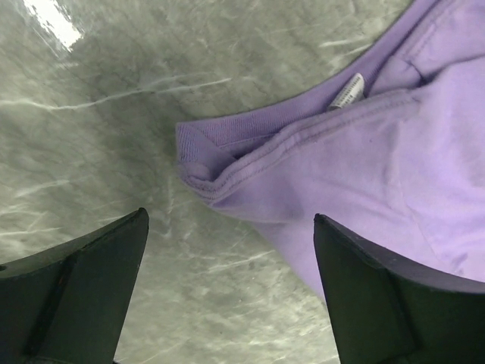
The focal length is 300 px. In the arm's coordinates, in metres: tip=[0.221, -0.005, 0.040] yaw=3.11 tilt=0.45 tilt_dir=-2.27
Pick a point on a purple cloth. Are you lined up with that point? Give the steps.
Purple cloth: pixel (391, 163)
Going straight down, the gripper lands at: (224, 207)
Error right in the picture: about 0.107 m
Error up in the picture: about 0.008 m
Picture right, in the arm's axes = (cos(yaw), sin(yaw)) = (cos(3.11), sin(3.11)) = (-1.000, 0.032)
Picture up, in the arm's axes = (-sin(yaw), cos(yaw)) = (-0.032, -1.000)
Move = error right * picture right + error up * picture up = 0.107 * (-1.000, 0.032) + 0.008 * (-0.032, -1.000) = (-0.107, -0.005) m
New position = tip + move = (0.221, -0.005) + (-0.107, -0.005) = (0.114, -0.010) m
Length of the move = sqrt((-0.107)^2 + (-0.005)^2) = 0.107 m
Lined up (within 0.02 m)? 0.107 >= 0.02, so no
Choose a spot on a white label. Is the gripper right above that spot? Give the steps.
White label: pixel (351, 94)
Going straight down, the gripper lands at: (224, 207)
Error right in the picture: about 0.071 m
Error up in the picture: about 0.052 m
Picture right, in the arm's axes = (cos(yaw), sin(yaw)) = (cos(3.11), sin(3.11)) = (-1.000, 0.032)
Picture up, in the arm's axes = (-sin(yaw), cos(yaw)) = (-0.032, -1.000)
Move = error right * picture right + error up * picture up = 0.071 * (-1.000, 0.032) + 0.052 * (-0.032, -1.000) = (-0.073, -0.050) m
New position = tip + move = (0.221, -0.005) + (-0.073, -0.050) = (0.148, -0.055) m
Length of the move = sqrt((-0.073)^2 + (-0.050)^2) = 0.088 m
Lined up (within 0.02 m)? 0.088 >= 0.02, so no
